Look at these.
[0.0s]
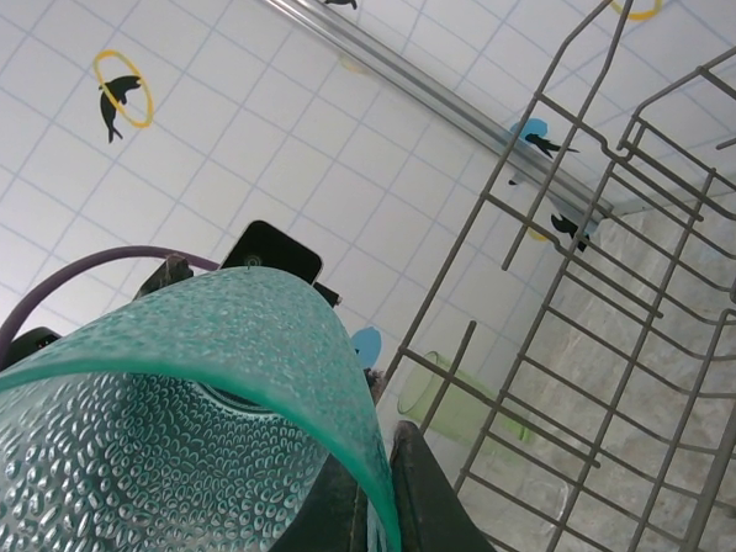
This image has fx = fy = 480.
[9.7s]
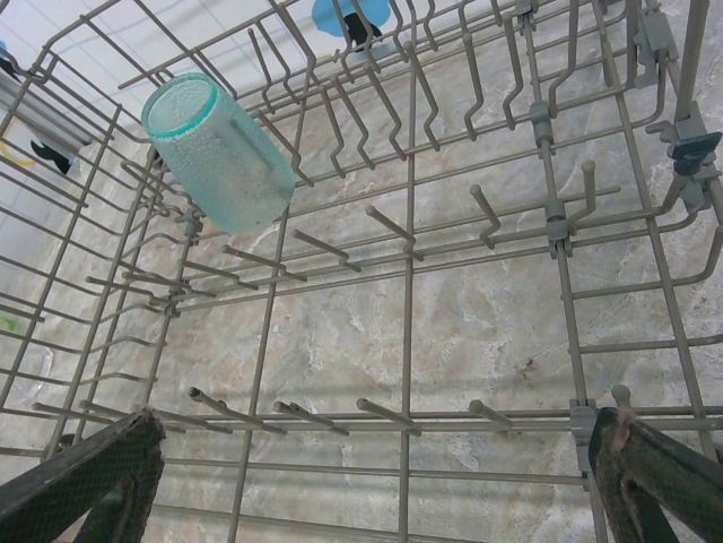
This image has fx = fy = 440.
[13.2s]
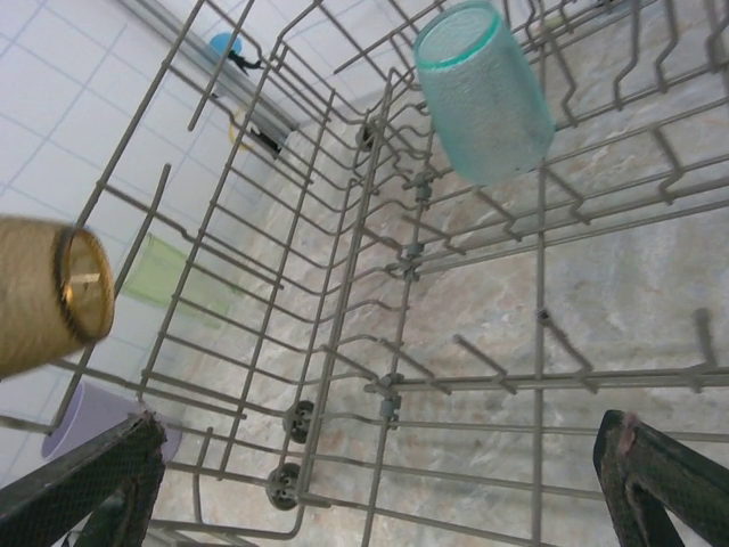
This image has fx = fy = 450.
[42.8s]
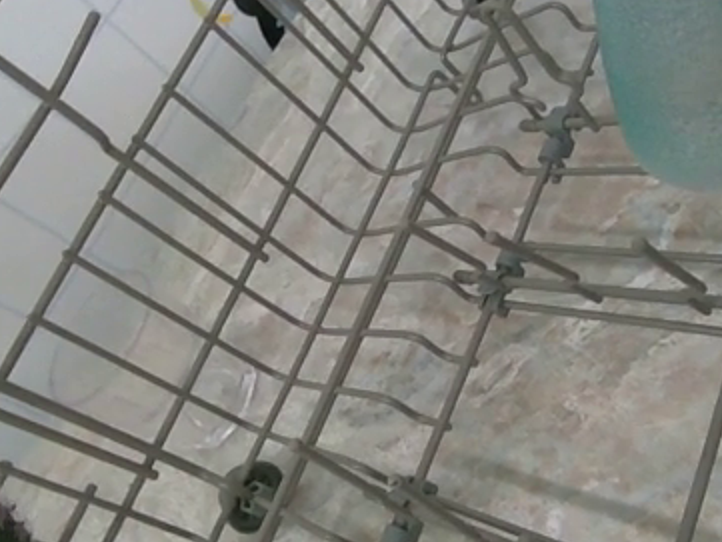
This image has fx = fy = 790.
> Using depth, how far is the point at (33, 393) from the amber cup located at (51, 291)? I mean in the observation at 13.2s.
about 58.9 centimeters
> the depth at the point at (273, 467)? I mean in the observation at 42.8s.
about 40.5 centimeters
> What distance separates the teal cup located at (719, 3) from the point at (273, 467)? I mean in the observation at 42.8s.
about 29.8 centimeters
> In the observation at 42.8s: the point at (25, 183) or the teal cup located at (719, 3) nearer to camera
the teal cup located at (719, 3)
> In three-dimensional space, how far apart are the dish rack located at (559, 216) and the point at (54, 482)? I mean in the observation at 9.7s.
about 26.1 centimeters
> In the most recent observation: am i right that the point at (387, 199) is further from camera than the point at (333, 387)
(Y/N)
Y
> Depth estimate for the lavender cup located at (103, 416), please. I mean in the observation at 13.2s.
about 49.6 centimeters
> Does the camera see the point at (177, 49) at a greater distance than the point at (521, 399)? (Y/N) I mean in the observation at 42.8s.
Y
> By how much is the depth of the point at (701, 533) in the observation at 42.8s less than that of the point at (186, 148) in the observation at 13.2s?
46.4 centimeters
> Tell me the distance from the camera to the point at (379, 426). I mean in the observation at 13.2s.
about 35.4 centimeters
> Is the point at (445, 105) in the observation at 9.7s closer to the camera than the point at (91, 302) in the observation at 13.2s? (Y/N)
N
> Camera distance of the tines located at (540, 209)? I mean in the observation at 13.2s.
about 34.3 centimeters
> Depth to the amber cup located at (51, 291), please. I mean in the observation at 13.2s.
about 16.1 centimeters
